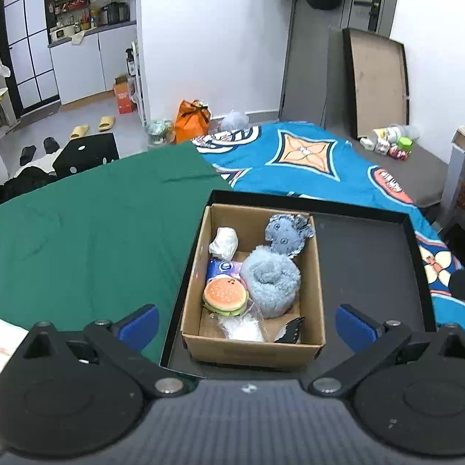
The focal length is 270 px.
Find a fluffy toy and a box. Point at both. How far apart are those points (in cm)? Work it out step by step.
Fluffy toy: at (270, 275), depth ≈ 35.1 cm
Box: at (125, 103), depth ≈ 180.4 cm
Offset across the image ≈ 153.2 cm
Depth offset = 180.4 − 35.1 = 145.3 cm
Straight-line distance = √(offset across the image² + depth offset²) = √(153.2² + 145.3²) = 211.1 cm
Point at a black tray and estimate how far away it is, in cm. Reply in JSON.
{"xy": [371, 264], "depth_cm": 45.5}
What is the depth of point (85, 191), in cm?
56.8
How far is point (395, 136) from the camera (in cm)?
81.6
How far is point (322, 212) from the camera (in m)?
0.525
